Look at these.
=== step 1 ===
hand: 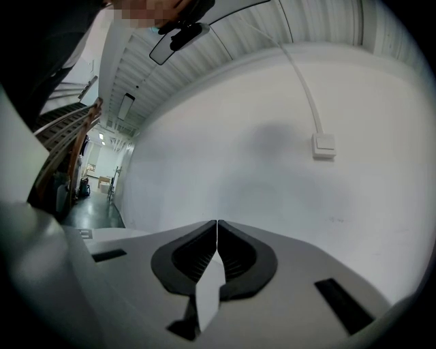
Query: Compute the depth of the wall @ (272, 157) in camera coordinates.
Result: 0.412 m
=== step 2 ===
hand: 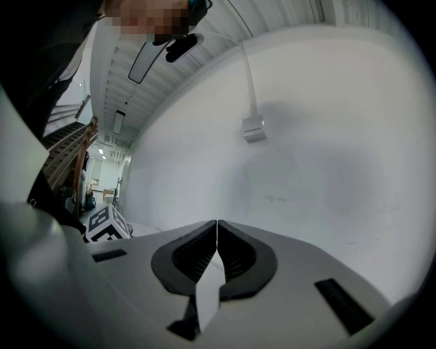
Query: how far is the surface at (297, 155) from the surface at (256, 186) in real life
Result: 0.177 m
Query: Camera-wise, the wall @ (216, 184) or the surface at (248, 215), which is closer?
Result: The surface at (248, 215)
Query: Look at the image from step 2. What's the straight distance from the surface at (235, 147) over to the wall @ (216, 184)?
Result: 0.187 m
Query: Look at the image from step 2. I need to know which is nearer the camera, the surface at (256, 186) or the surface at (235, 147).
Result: The surface at (256, 186)
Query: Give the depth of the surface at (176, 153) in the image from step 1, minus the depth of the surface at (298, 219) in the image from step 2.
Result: 0.563 m
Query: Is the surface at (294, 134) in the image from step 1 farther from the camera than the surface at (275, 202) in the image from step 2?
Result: Yes
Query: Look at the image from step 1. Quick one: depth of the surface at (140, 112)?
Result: 2.070 m
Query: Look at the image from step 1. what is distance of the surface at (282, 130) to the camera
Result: 0.410 m
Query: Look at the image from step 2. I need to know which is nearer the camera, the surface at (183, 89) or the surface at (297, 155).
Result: The surface at (297, 155)
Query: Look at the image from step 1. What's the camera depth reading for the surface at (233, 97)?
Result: 0.636 m
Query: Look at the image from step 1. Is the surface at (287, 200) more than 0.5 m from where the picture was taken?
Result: No
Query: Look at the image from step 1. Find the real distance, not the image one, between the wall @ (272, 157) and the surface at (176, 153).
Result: 0.715 m
